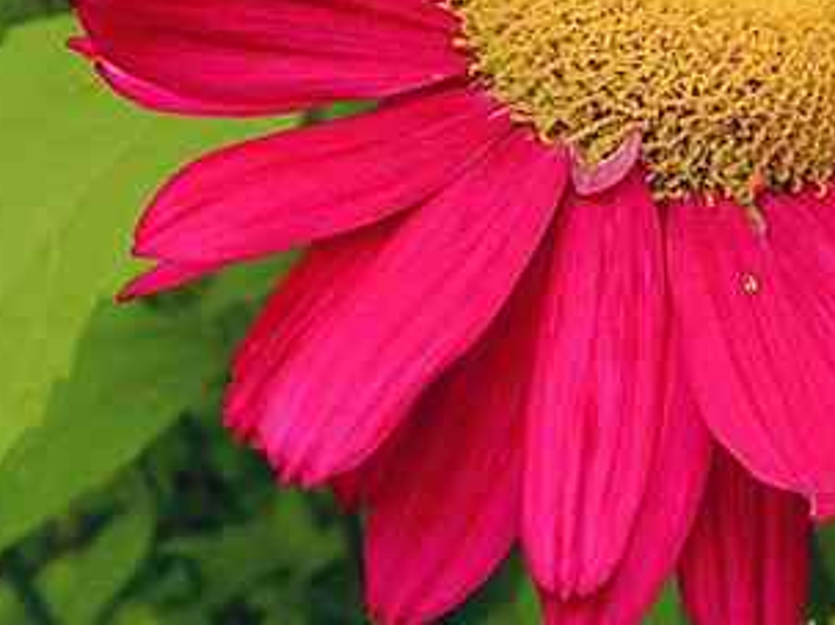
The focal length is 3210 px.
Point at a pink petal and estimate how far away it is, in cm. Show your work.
Location: (593, 386)
Edge pixels: (571, 596), (632, 177)
Size in the image = sqrt((632 - 571)**2 + (596 - 177)**2) = 423 px
Actual size ~ 2.0 cm
Depth = focal length * actual size / size in the image = 3210 * 2.0 / 423 = 15.2 cm
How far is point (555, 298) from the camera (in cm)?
15.9
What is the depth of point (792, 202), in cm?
16.9
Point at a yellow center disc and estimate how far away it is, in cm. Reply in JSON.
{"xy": [679, 17], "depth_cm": 16.7}
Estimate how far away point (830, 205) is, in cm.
17.0
